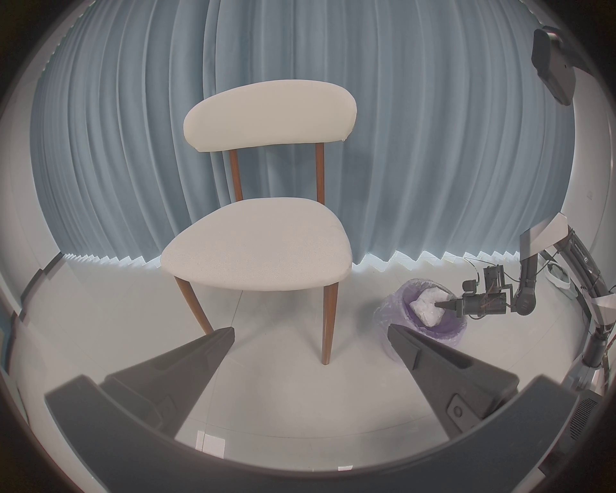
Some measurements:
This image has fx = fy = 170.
more distant: the point at column 260, row 248 or the point at column 342, row 330: point at column 342, row 330
more distant: the point at column 432, row 246 or the point at column 313, row 194: point at column 432, row 246
more distant: the point at column 357, row 191 or the point at column 303, row 97: point at column 357, row 191
estimated 3D distance, the point at column 342, row 330 to the point at column 303, row 97 (cm): 76.5
estimated depth of the point at column 297, row 208 (cm): 44.7
